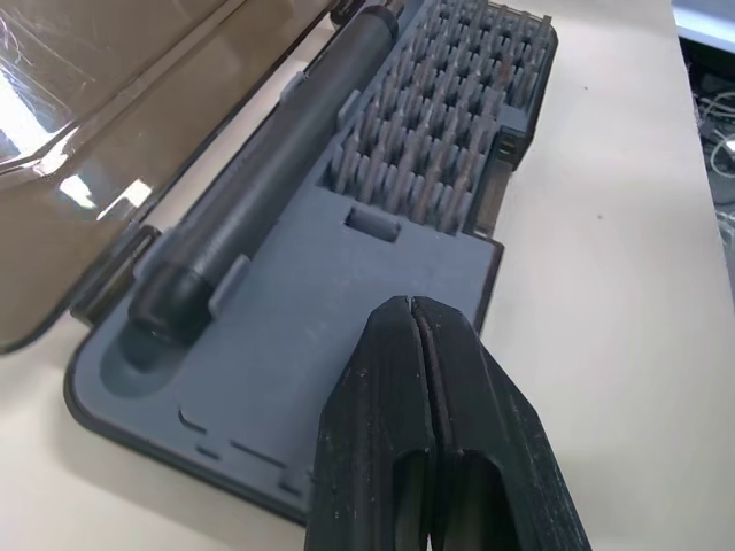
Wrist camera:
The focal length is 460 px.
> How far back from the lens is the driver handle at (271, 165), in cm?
12.0 cm
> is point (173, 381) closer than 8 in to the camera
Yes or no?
Yes
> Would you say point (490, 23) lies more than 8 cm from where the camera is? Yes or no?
Yes
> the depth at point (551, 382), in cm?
11.4 cm
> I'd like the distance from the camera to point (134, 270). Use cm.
10.6 cm
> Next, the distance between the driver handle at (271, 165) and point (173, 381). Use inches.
2.3 in
